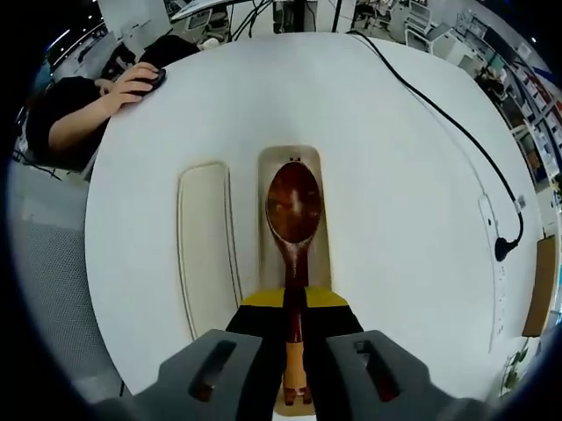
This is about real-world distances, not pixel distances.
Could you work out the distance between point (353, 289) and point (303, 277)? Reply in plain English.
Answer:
approx 5.1 cm
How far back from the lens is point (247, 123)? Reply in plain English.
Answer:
It's 18.6 cm away.
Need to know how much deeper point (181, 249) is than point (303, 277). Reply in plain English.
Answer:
Just about 2.4 cm.
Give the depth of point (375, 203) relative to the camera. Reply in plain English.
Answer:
Close to 15.9 cm.
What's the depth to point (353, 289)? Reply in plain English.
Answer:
13.6 cm, roughly.
